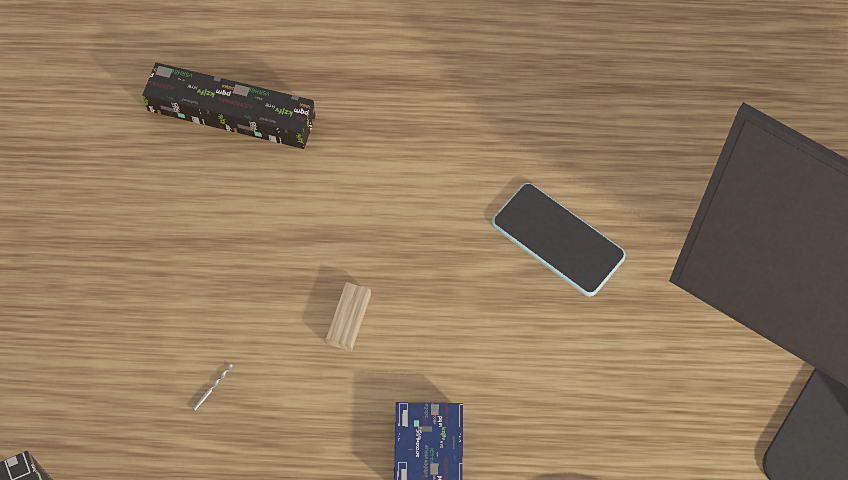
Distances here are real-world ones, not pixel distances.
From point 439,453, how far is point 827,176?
20.83 inches

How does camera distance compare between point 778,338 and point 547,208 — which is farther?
point 547,208

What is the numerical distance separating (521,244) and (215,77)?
402 millimetres

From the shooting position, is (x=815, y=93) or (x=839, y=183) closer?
(x=839, y=183)

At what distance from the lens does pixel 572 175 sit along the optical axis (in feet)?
5.35

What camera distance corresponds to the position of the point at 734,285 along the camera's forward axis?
135.8cm

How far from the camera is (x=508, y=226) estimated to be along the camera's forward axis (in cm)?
159.3

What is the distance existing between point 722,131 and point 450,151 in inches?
12.53

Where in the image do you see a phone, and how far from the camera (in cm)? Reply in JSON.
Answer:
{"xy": [558, 239], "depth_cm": 158.7}

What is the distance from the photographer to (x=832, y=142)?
164.8 centimetres

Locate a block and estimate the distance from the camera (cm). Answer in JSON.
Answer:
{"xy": [348, 316], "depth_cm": 153.7}

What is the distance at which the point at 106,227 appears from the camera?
1.60 meters

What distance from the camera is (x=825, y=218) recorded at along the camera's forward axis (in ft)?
3.84

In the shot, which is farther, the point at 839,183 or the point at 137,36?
the point at 137,36

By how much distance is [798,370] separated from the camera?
153.1 centimetres

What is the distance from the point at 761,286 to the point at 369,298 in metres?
0.44

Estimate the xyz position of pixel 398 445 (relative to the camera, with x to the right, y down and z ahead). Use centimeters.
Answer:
(-2.6, 21.2, 146.4)

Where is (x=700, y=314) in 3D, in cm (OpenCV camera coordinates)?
(30.3, 8.2, 155.8)

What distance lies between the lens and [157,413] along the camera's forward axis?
4.953ft
